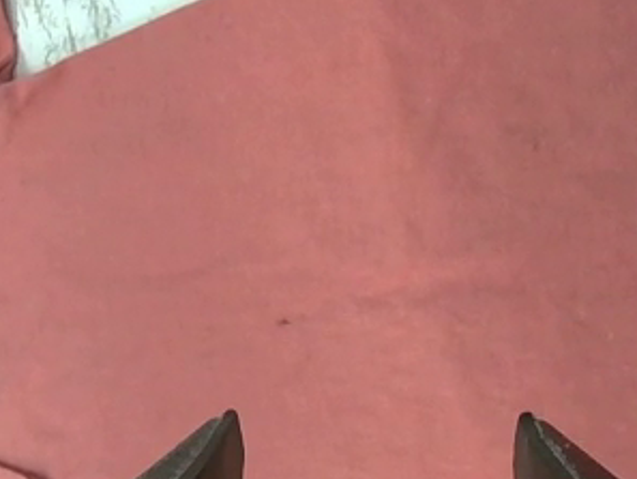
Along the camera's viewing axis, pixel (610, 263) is 26 centimetres out.
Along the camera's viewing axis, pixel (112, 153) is 37 centimetres out.
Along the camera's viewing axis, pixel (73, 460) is 38 centimetres out.
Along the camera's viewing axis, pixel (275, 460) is 32 centimetres out.
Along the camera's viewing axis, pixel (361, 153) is 30 centimetres out.
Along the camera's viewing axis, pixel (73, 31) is 38 centimetres out.
